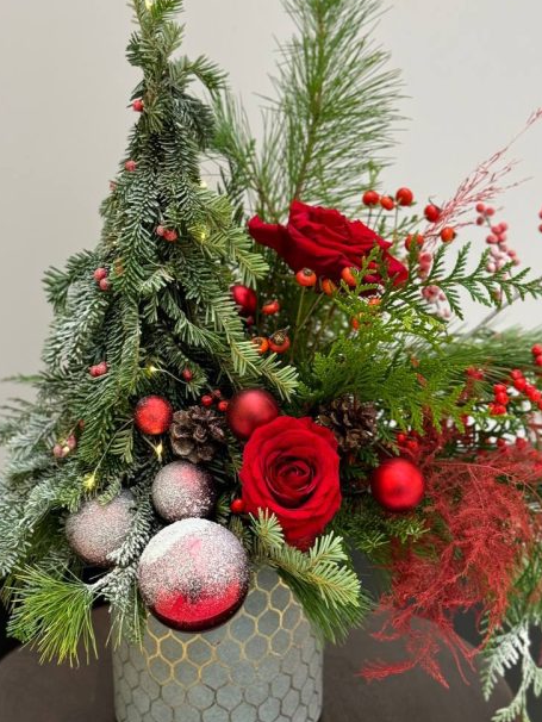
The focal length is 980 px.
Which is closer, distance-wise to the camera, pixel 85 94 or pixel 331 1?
pixel 331 1

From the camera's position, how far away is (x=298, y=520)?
625mm

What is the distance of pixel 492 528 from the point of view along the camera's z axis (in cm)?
68

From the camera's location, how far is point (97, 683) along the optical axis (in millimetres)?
894

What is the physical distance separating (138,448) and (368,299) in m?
0.20

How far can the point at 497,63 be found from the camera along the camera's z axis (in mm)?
1209

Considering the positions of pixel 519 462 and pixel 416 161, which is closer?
pixel 519 462

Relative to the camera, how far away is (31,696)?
0.87m

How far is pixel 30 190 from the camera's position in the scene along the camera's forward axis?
1046 millimetres

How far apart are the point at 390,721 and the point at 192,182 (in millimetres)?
472

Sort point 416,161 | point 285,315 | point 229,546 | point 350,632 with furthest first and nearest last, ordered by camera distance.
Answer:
1. point 416,161
2. point 350,632
3. point 285,315
4. point 229,546

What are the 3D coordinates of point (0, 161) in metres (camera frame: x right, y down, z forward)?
(-0.28, -0.21, 1.03)

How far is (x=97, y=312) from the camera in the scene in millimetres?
710

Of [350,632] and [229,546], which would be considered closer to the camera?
[229,546]

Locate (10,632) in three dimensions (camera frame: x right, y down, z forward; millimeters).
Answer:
(-172, 179, 647)

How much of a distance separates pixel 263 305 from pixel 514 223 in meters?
0.56

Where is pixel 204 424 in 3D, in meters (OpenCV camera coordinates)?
(-0.05, 0.05, 0.69)

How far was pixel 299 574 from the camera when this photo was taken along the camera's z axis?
0.62 meters

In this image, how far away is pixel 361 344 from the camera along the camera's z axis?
2.19 ft

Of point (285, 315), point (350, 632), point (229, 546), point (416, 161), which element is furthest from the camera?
point (416, 161)

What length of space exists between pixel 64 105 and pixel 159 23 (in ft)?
1.22

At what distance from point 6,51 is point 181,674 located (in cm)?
66

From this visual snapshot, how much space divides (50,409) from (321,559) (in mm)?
294
